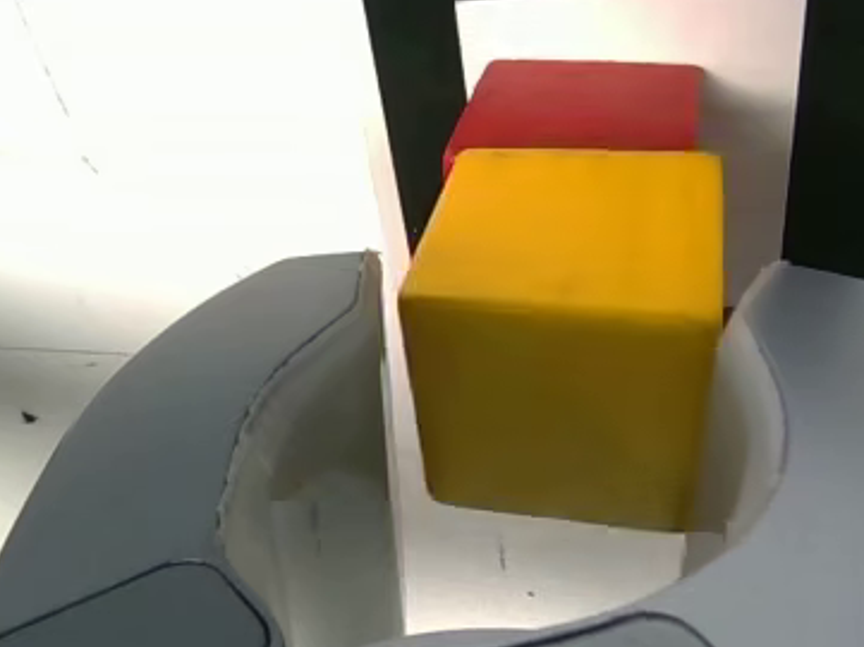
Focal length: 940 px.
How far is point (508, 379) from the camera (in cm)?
11.8
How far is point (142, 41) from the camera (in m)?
0.201
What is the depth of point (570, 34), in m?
0.175
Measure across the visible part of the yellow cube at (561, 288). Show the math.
Physical span ≈ 5.2 cm
Endpoints: (555, 516), (565, 152)
Span in pixels = √((565 − 555)² + (516 − 152)²) = 364 px
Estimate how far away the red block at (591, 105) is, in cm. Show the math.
Physical span ≈ 4.1 cm
Endpoints: (460, 118), (698, 95)
Span in pixels = √((698 − 460)² + (118 − 95)²) = 239 px
Distance from the camera = focal length × physical span / span in pixels = 940 × 4.1 / 239 = 16.1 cm
